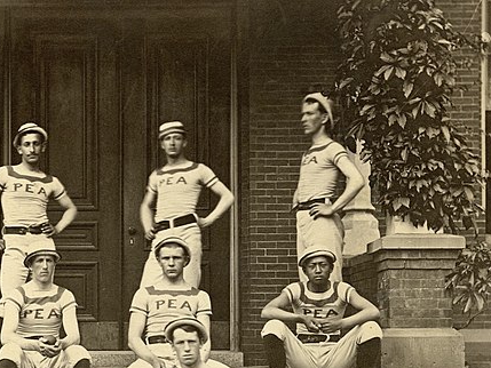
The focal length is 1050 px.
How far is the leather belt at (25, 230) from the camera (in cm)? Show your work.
Endpoints: (2, 230), (41, 230)
True size ≈ 30.9 cm
Size in pixels = 41 − 2 = 39 px
Distance from the camera = focal length × true size ÷ size in pixels = 1050 × 30.9 ÷ 39 = 831.9 cm
